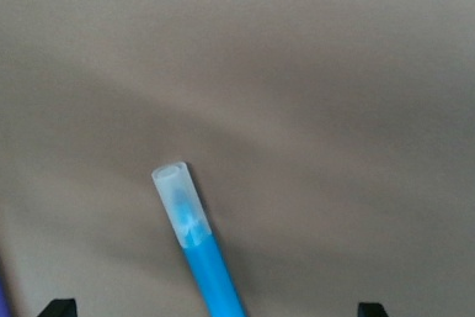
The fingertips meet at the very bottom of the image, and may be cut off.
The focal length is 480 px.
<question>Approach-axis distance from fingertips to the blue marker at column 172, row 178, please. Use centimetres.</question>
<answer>The axial distance from the jaws to the blue marker at column 172, row 178 is 4.2 cm.</answer>
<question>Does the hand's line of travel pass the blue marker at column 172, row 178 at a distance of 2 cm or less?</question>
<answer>No.</answer>
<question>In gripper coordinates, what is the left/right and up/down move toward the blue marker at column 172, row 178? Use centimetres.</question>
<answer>Aligning the claw with the blue marker at column 172, row 178 in the tool frame takes 2.3 cm to the left and 3.9 cm up.</answer>
